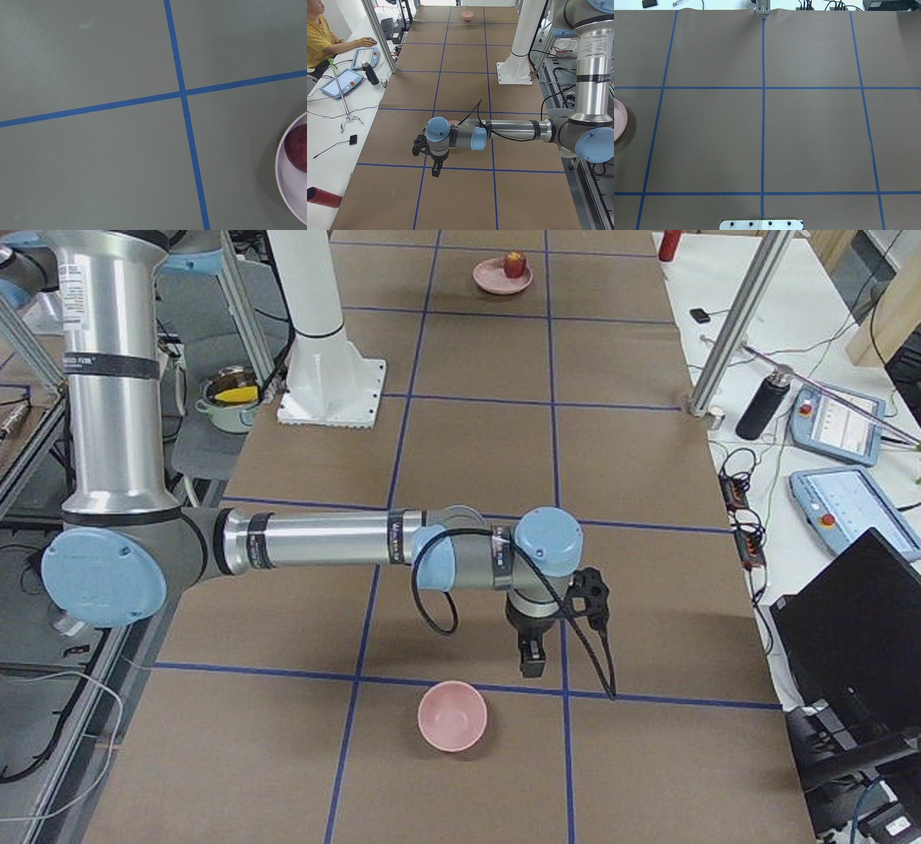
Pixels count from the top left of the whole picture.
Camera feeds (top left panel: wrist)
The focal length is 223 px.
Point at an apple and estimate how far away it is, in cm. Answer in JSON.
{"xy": [298, 148], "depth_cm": 31.0}
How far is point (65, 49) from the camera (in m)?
0.376
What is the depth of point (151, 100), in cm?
36.9
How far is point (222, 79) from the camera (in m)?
0.367
